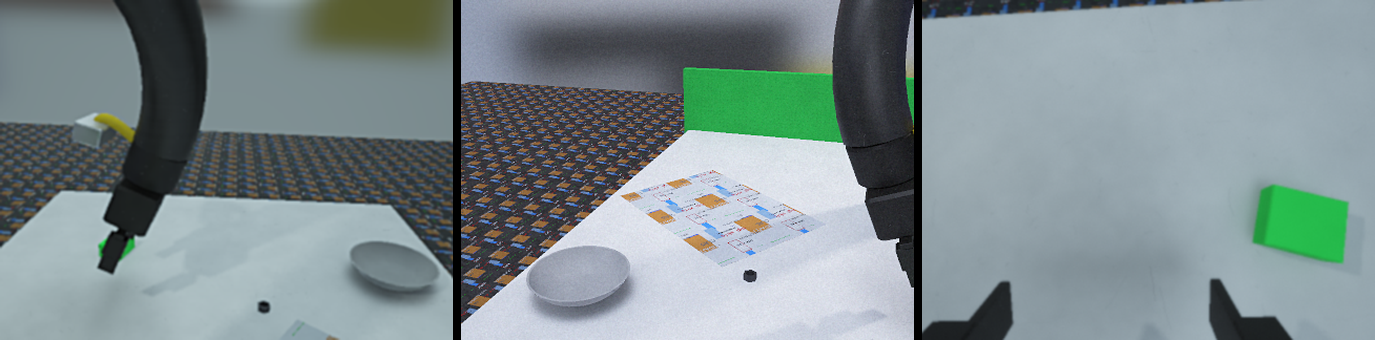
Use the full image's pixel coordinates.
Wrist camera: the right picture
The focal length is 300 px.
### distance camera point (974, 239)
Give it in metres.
0.209 metres

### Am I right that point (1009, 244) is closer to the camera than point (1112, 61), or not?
yes

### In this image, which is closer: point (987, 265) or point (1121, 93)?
point (987, 265)

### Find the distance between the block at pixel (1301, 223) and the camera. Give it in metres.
0.191 metres

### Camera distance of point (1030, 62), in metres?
0.242 metres

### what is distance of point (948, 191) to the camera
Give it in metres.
0.216 metres

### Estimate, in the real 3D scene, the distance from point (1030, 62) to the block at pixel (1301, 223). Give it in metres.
0.236 metres

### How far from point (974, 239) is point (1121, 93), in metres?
0.155 metres

